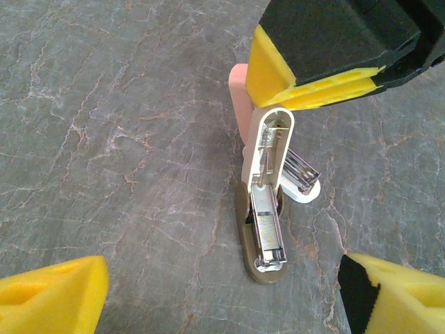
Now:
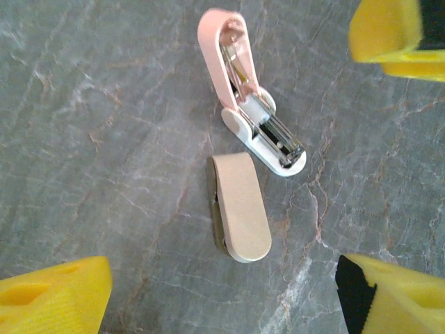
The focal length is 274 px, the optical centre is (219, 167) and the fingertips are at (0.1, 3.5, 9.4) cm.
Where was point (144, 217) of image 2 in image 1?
[182, 250]
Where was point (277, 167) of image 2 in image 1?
[297, 193]
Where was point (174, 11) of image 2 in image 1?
[189, 77]
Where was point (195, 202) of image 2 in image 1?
[229, 232]
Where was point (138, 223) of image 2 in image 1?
[177, 257]
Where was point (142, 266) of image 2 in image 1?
[186, 301]
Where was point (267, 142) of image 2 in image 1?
[286, 173]
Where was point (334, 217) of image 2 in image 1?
[355, 237]
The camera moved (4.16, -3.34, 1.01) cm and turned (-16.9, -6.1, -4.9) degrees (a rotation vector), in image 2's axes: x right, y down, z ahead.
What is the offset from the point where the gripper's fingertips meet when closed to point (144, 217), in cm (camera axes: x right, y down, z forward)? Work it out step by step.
In image 1: (182, 250)
Lens distortion: small
With the camera's turn undone = (182, 250) rotated by (16.9, 6.1, 4.9) degrees = (209, 164)
Parallax in x = 209 - 144 = 65 px
Pixels from centre = 209 - 219 = -10 px
Depth = (focal length × move right - pixels from centre × move ahead) / parallax = (274 × 4.16 - (-10) × 1.01) / 65 = (1139.84 - (-10.1)) / 65 = 1149.94 / 65 = 17.7 cm
Right of the camera = (x - centre x) × depth / focal length = (144 - 219) × 17.7 / 274 = -4.8 cm
Down from the camera = (y - centre y) × depth / focal length = (217 - 167) × 17.7 / 274 = 3.2 cm
From the fingertips = (right, down, depth) - fingertips = (-4.8, 3.2, 17.7) - (0.1, 3.5, 9.4) = (-4.9, -0.3, 8.3) cm
Would the fingertips close on that exact spot? no
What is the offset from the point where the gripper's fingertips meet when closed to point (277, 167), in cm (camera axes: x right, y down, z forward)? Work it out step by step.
In image 1: (297, 193)
Lens distortion: small
With the camera's turn undone = (297, 193) rotated by (16.9, 6.1, 4.9) degrees = (332, 119)
Parallax in x = 332 - 277 = 55 px
Pixels from centre = 332 - 219 = 113 px
Depth = (focal length × move right - pixels from centre × move ahead) / parallax = (274 × 4.16 - 113 × 1.01) / 55 = (1139.84 - 114.13) / 55 = 1025.71 / 55 = 18.6 cm
Right of the camera = (x - centre x) × depth / focal length = (277 - 219) × 18.6 / 274 = 3.9 cm
Down from the camera = (y - centre y) × depth / focal length = (167 - 167) × 18.6 / 274 = 0.0 cm
From the fingertips = (right, down, depth) - fingertips = (3.9, 0.0, 18.6) - (0.1, 3.5, 9.4) = (3.8, -3.5, 9.2) cm
Would the fingertips close on that exact spot? no
